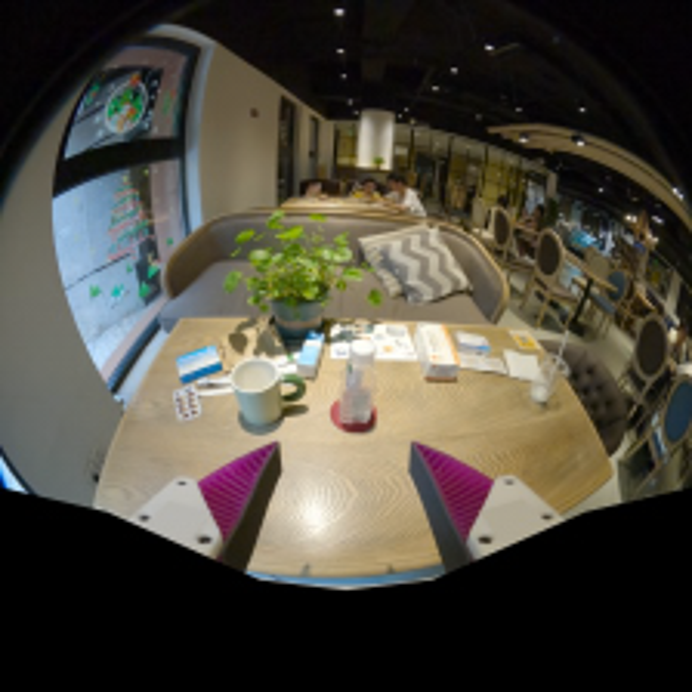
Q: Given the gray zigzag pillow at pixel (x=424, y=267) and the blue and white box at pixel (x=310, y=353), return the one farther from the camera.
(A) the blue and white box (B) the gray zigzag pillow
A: B
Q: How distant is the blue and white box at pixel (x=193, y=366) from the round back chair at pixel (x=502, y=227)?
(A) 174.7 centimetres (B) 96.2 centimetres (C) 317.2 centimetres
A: C
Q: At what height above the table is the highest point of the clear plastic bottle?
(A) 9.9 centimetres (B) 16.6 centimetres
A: B
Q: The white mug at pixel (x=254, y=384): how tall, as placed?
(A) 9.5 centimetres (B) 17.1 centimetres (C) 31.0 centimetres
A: A
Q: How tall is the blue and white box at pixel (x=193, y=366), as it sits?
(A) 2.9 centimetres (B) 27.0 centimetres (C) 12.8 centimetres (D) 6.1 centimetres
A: A
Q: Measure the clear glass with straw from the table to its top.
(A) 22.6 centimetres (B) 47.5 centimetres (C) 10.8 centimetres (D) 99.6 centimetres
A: C
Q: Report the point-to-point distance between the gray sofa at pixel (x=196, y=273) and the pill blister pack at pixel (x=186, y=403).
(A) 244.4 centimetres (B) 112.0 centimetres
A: B
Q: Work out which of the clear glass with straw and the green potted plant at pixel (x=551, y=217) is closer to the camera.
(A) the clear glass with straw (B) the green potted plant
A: A
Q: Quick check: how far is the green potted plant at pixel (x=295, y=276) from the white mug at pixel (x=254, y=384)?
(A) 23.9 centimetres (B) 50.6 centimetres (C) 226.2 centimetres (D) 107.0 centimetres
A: A
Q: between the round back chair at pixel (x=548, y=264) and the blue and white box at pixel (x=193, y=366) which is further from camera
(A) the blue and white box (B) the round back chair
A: B
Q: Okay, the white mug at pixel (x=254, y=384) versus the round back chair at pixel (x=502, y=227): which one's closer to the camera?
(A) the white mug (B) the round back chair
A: A
